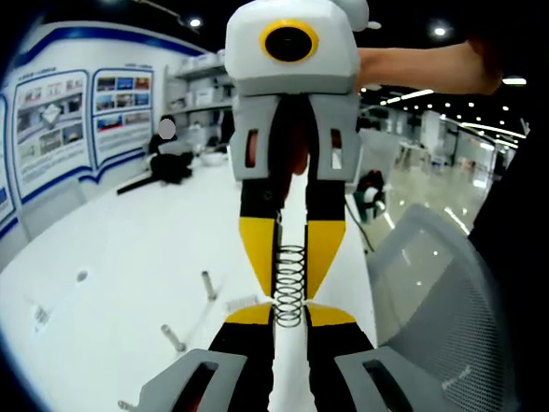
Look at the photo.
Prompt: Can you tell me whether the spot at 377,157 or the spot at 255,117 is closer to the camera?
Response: the spot at 255,117

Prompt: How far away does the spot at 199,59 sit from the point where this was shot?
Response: About 2018 millimeters from the camera.

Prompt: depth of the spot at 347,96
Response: The spot at 347,96 sits about 108 millimeters away.

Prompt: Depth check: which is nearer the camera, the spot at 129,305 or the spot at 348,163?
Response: The spot at 348,163, I think.

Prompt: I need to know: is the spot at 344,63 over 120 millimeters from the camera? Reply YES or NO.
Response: NO

